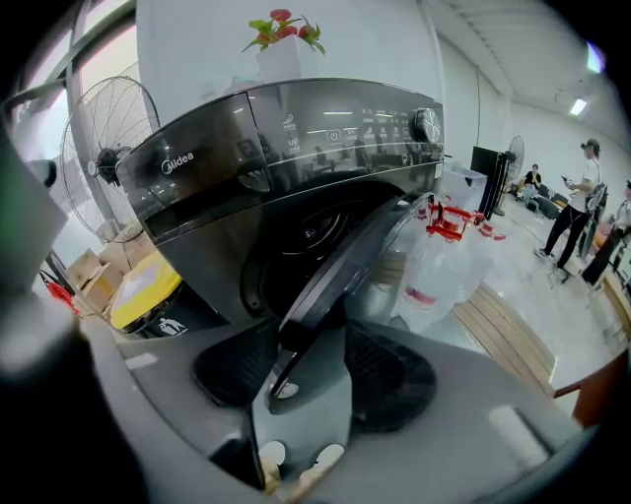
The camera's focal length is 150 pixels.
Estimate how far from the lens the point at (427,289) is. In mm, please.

438 millimetres.

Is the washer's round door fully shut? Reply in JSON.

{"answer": "no"}

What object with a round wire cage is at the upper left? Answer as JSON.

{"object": "fan"}

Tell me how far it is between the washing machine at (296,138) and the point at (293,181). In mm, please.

52 millimetres.

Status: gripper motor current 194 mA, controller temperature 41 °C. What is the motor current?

The gripper motor current is 194 mA.

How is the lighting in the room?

Bright, with dark image corners

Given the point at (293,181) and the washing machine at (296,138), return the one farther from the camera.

The point at (293,181).

